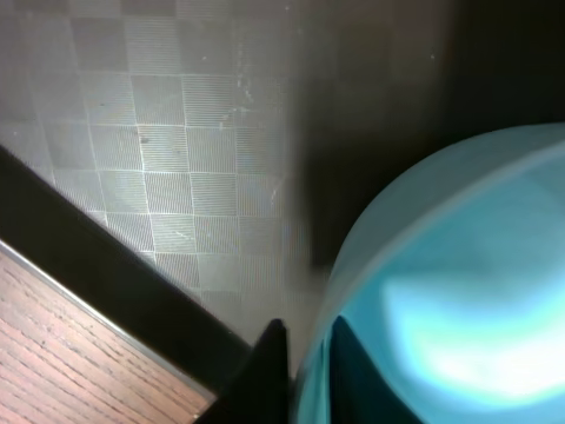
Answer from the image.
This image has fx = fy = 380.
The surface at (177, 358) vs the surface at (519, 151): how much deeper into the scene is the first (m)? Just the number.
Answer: 0.023
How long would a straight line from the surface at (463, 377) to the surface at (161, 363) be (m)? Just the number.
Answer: 0.090
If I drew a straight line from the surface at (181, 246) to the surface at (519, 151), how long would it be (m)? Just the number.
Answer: 0.094
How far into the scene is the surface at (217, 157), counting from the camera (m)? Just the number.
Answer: 0.103
